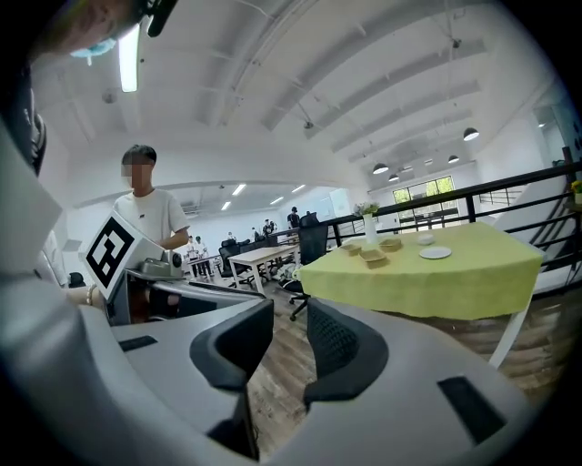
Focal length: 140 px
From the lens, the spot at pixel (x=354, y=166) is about 5.32 metres away.
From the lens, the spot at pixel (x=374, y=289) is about 0.53 metres away.
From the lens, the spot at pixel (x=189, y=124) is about 1.89 metres away.
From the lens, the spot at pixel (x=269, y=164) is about 2.98 metres away.
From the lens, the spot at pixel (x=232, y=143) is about 2.44 metres away.
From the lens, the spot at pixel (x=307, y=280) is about 0.83 metres away.
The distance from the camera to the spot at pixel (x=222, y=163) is 2.29 metres.
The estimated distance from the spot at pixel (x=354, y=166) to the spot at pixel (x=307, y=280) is 6.10 metres.
